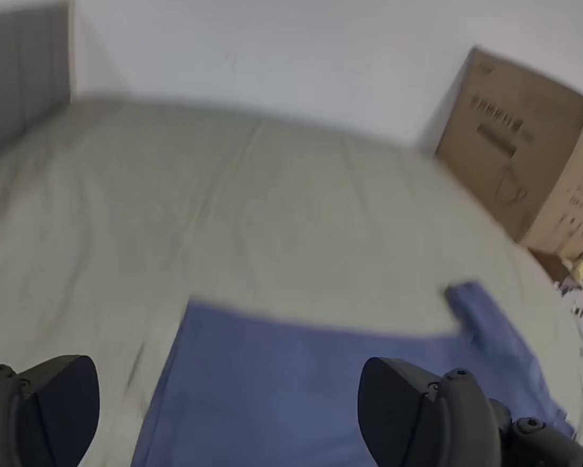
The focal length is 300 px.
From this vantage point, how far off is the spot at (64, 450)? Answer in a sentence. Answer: The depth is 54 mm.
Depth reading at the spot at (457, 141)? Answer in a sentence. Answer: It's about 1118 mm away.
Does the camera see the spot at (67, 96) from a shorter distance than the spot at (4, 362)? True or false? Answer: False
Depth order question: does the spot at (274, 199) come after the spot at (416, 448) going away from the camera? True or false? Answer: True
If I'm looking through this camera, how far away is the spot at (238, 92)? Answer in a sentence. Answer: It's roughly 999 mm from the lens.
